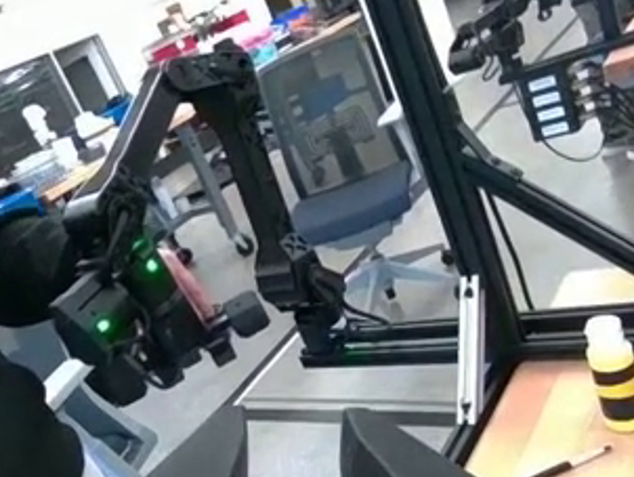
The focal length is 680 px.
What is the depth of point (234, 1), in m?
5.524
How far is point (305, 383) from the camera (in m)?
2.697
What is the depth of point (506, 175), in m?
0.632
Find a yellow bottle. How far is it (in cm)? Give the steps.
Position in the image: (609, 354)
Opposite edges: (599, 315), (631, 431)
Size in pixels = sqrt((631 - 599)^2 + (431 - 315)^2) = 120 px
Physical size ≈ 10.3 cm
Distance = focal length * physical size / size in pixels = 680 * 10.3 / 120 = 58.4 cm
